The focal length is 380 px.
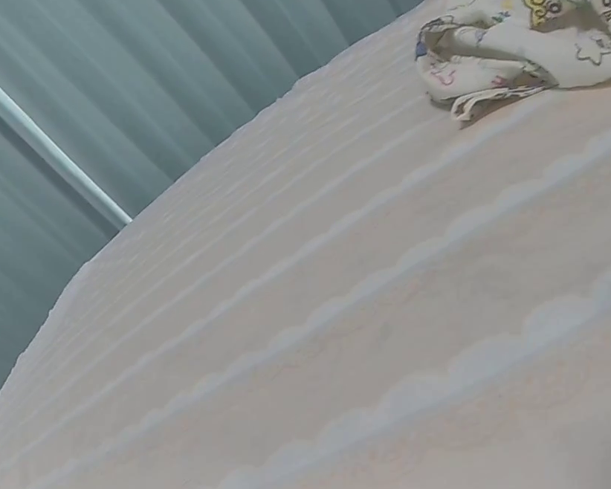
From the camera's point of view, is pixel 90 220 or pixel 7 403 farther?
pixel 90 220

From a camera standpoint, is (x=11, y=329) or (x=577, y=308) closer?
(x=577, y=308)

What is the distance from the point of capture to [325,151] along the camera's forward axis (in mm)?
420

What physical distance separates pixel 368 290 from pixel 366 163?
159 millimetres

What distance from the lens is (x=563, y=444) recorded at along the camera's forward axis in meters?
0.09

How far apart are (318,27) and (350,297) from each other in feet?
4.55

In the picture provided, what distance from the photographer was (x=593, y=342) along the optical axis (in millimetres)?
104

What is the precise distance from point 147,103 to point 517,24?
1.35 metres

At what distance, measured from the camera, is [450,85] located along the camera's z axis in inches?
11.14

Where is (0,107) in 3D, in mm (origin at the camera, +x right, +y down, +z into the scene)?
(-1121, -586, 1226)

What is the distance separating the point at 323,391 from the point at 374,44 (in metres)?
0.88

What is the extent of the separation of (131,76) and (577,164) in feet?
4.79

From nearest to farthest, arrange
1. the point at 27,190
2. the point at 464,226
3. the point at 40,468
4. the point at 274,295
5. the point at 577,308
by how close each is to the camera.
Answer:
the point at 577,308 < the point at 464,226 < the point at 274,295 < the point at 40,468 < the point at 27,190

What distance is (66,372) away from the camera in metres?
0.45

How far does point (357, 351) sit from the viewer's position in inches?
6.46

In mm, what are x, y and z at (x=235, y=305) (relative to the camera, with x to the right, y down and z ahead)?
(-50, 42, 272)

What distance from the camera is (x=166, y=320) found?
1.108 feet

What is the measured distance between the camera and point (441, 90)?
292mm

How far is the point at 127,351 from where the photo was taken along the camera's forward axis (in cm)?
34.9

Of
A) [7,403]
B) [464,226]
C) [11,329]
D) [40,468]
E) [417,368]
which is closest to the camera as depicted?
[417,368]

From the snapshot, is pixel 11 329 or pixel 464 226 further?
pixel 11 329

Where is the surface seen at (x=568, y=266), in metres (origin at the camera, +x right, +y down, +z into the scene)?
(0.100, 0.004, 0.132)

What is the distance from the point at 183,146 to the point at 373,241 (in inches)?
53.39
